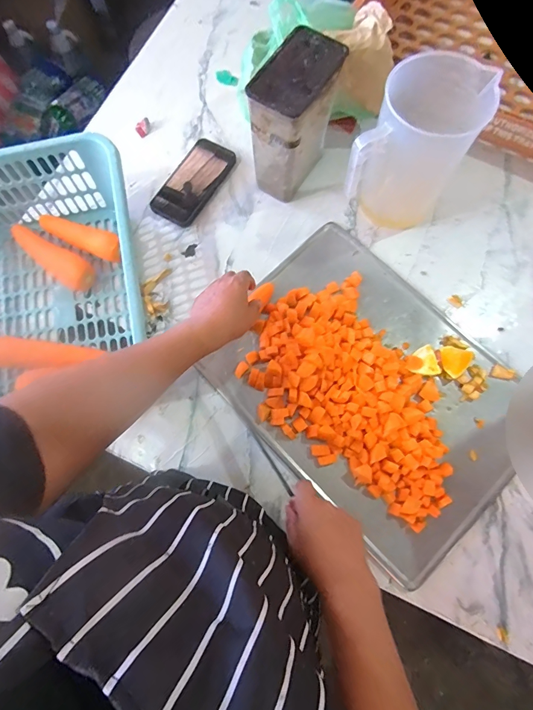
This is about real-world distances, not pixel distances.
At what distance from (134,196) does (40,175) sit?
0.14 metres

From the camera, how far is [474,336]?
56.9 cm

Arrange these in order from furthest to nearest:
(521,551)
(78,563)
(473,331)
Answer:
(473,331)
(521,551)
(78,563)

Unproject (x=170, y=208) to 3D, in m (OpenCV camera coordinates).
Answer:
(-0.167, -0.255, 0.651)

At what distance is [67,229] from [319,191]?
44.5cm

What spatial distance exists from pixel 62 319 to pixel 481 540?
0.69 metres

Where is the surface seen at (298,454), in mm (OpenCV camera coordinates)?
(46, 140, 526)

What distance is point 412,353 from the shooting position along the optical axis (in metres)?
0.56

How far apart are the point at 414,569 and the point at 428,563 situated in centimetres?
1.9

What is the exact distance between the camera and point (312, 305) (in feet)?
1.90

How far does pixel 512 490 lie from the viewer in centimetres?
50.9

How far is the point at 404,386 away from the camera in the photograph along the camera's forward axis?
534 millimetres

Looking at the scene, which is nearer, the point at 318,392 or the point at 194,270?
the point at 318,392

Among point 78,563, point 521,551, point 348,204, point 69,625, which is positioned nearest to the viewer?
point 69,625

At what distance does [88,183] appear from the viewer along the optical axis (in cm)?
59.5

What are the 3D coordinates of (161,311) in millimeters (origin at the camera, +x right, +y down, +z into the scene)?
(-165, -68, 590)

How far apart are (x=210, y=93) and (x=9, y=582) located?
0.82 metres

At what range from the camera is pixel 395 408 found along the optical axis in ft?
1.69

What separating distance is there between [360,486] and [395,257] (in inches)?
14.37

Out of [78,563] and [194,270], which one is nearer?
[78,563]

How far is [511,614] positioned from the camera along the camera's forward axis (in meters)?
0.47

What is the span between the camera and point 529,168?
66.4cm
